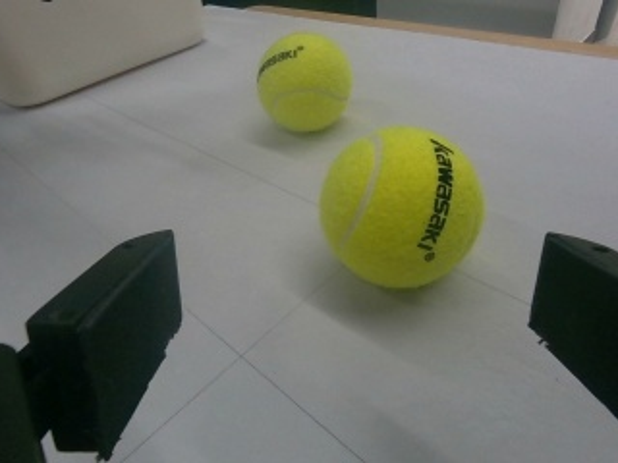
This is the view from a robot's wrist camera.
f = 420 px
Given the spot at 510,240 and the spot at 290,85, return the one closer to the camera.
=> The spot at 510,240.
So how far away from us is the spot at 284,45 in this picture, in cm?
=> Roughly 27.1 cm.
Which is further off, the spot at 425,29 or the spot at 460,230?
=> The spot at 425,29.
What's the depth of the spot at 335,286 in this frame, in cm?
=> Roughly 19.3 cm.
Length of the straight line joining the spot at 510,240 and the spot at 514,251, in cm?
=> Roughly 0.8 cm.
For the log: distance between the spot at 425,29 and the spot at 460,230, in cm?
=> Roughly 46.5 cm.
